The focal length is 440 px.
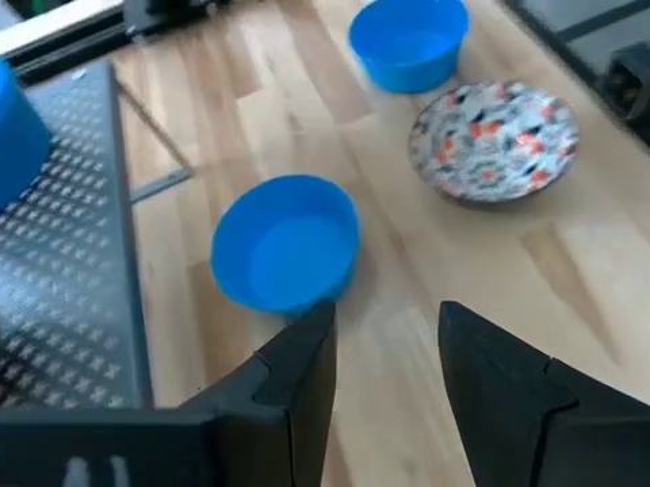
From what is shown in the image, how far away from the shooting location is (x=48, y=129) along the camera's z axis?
12.76 inches

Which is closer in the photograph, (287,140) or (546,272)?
(546,272)

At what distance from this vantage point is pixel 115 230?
271 mm

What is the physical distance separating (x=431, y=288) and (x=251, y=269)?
0.16 m

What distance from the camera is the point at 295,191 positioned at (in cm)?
38.9

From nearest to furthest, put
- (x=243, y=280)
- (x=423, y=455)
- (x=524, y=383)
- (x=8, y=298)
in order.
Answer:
1. (x=524, y=383)
2. (x=8, y=298)
3. (x=423, y=455)
4. (x=243, y=280)

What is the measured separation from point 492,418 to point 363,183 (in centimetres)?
35.7

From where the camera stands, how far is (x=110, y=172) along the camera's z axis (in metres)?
0.30

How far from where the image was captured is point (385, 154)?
431 millimetres

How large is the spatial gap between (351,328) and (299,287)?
57 mm

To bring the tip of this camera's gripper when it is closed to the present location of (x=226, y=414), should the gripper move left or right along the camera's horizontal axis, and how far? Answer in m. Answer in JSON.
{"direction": "left", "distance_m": 0.026}

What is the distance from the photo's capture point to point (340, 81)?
502mm

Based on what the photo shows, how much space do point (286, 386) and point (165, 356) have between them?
35.3 centimetres

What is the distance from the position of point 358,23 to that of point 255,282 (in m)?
0.29

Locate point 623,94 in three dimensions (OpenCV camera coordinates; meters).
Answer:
(0.261, -0.131, 0.365)

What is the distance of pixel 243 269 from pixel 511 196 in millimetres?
229

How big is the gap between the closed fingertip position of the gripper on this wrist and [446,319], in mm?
14

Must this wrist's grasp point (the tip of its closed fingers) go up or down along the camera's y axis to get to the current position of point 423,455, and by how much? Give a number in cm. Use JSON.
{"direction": "down", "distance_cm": 12.3}

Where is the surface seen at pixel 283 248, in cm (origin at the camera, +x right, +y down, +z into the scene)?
(-3.7, 0.4, 40.1)

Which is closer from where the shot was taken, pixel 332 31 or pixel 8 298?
pixel 8 298

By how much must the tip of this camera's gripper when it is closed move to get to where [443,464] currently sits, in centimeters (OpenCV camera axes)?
(6.1, 12.7, 17.6)

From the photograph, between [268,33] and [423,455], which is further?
[268,33]

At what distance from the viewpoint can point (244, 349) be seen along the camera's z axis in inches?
14.41

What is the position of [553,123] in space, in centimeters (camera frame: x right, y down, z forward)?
(18.8, -9.9, 34.8)

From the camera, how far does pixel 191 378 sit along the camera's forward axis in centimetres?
36.6

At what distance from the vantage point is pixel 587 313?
0.31m

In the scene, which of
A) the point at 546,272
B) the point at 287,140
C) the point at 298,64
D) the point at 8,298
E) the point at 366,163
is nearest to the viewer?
the point at 8,298
